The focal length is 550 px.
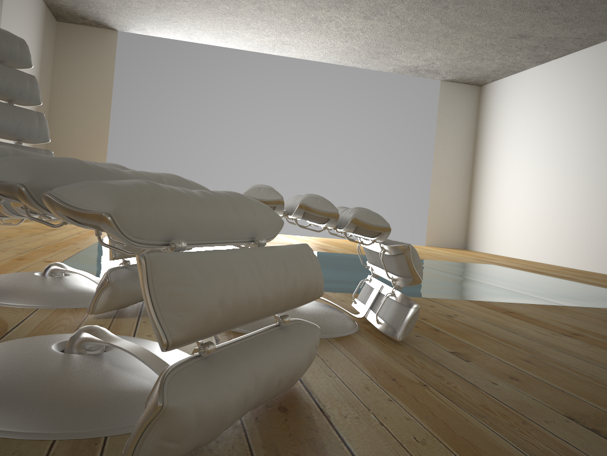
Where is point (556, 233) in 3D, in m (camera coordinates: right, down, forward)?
(2.92, 0.07, 6.38)

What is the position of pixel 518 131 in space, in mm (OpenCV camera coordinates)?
(2824, -1272, 7240)

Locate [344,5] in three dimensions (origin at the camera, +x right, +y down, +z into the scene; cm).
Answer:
(41, -223, 549)

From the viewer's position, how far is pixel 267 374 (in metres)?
0.92

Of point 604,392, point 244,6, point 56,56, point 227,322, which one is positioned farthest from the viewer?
point 56,56

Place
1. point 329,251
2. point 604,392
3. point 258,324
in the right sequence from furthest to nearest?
1. point 329,251
2. point 258,324
3. point 604,392

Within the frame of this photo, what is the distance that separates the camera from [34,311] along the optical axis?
164 centimetres

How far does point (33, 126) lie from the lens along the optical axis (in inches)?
82.9

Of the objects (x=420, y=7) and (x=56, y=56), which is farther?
(x=56, y=56)

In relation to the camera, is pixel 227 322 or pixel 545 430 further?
pixel 545 430

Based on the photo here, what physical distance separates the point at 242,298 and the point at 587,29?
5987 millimetres

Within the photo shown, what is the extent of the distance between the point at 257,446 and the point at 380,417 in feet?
0.92

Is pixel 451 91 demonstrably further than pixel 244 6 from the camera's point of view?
Yes

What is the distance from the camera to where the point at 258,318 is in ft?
3.05

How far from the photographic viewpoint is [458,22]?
5.66 meters

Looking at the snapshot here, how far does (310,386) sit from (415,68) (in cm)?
702

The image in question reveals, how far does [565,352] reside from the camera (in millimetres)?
1758

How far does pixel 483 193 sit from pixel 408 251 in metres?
6.75

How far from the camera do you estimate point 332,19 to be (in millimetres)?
5896

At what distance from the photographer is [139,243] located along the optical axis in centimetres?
78

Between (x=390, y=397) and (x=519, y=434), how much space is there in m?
0.26

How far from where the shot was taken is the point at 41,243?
11.7 ft

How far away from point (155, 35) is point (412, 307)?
6.48m
